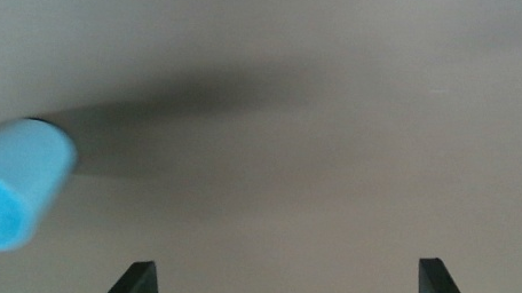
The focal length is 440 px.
How much approach distance remains between the fingertips and the paler blue cup at 8,179? Answer in inches. Just the number.
Answer:
5.3
Which way to the paler blue cup at 8,179 from the tool tip, left or right?
Answer:
left
